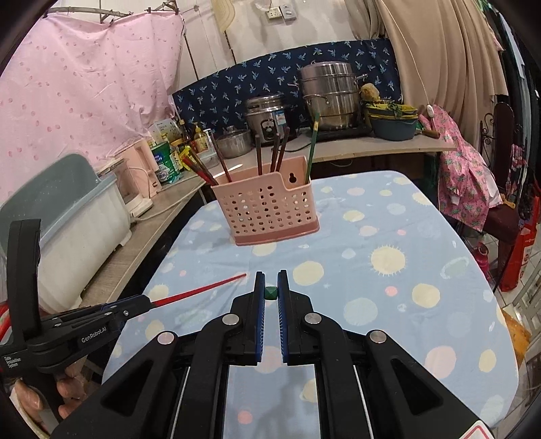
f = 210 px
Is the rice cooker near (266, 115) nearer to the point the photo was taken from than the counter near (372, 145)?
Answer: no
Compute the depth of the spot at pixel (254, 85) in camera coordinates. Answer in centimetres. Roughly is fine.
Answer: 105 centimetres
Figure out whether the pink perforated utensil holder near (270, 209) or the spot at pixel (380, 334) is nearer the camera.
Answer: the spot at pixel (380, 334)
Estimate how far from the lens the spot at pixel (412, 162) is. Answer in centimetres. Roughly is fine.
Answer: 76 centimetres
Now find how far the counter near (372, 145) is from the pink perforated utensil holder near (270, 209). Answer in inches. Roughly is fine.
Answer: 23 inches
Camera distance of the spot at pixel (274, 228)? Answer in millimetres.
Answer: 425 millimetres
